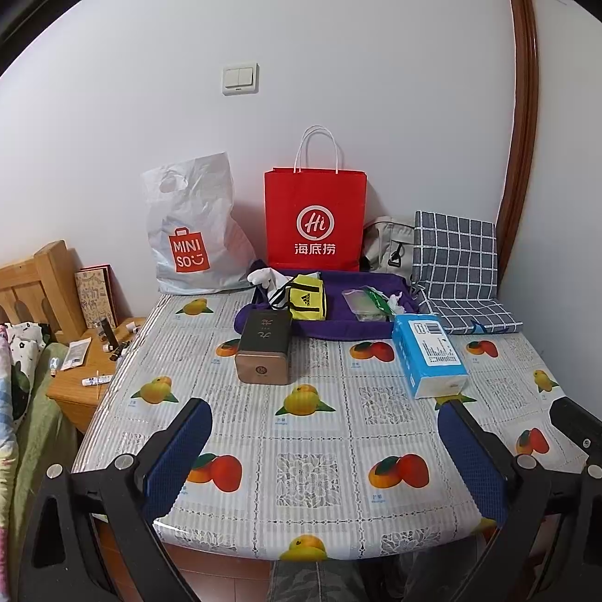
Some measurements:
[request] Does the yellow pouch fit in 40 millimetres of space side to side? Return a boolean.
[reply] false
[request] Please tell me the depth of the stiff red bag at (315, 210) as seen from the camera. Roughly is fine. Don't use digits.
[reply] six hundred nine millimetres
